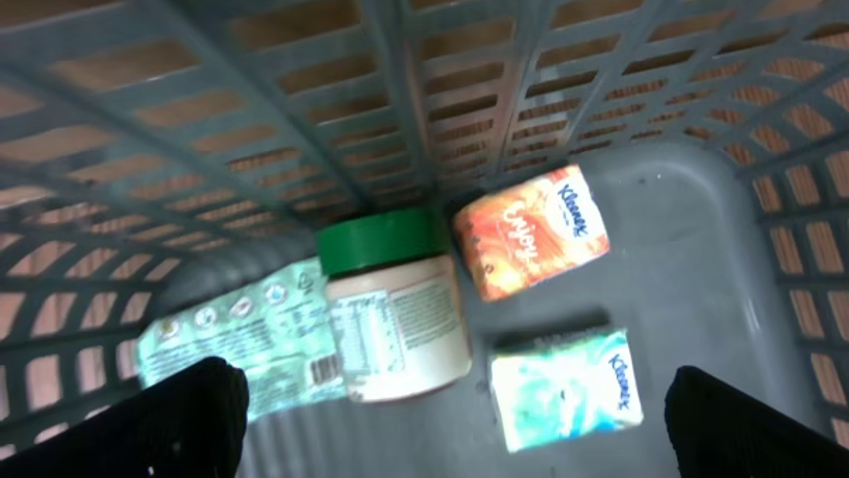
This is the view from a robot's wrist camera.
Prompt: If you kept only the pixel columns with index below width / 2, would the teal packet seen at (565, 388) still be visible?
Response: no

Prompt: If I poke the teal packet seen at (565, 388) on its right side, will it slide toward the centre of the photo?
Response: yes

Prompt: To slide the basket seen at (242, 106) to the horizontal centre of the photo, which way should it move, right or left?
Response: right

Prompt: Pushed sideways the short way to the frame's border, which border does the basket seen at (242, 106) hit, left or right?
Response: left

